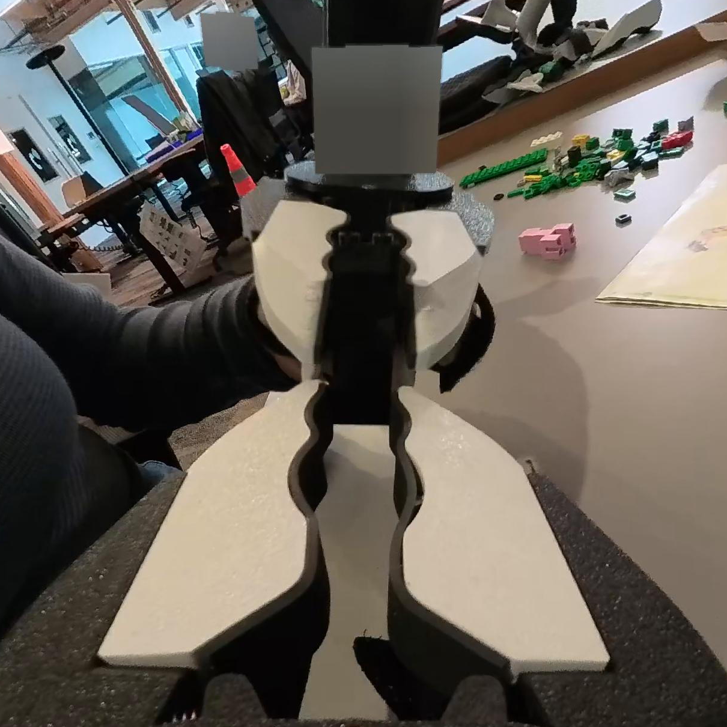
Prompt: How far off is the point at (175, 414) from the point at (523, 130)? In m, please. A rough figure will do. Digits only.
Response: 0.59

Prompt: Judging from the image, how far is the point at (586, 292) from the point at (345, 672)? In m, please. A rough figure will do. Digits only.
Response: 0.27

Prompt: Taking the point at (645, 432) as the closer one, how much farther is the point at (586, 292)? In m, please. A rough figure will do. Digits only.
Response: 0.11

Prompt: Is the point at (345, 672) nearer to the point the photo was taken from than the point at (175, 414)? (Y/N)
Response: Y.

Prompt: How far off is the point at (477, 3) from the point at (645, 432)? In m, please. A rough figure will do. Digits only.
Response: 3.04

